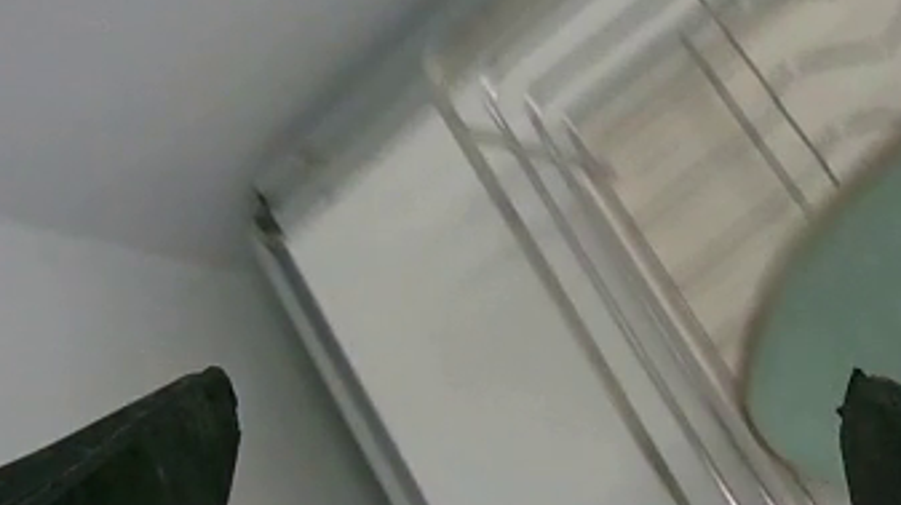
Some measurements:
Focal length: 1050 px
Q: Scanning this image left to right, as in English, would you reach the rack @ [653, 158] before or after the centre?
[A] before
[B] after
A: B
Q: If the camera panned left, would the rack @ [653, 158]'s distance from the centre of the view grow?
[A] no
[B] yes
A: B
